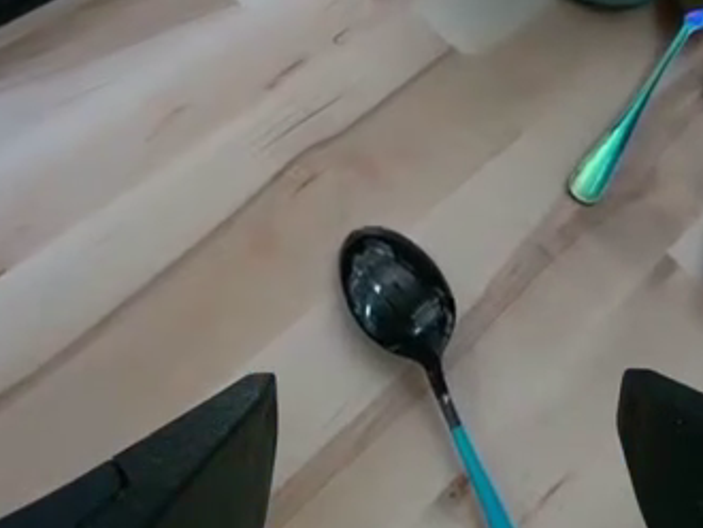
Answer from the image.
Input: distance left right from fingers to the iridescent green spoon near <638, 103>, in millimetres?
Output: It comes to 113 millimetres to the right.
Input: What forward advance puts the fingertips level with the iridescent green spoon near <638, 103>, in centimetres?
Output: Still 25.5 centimetres.
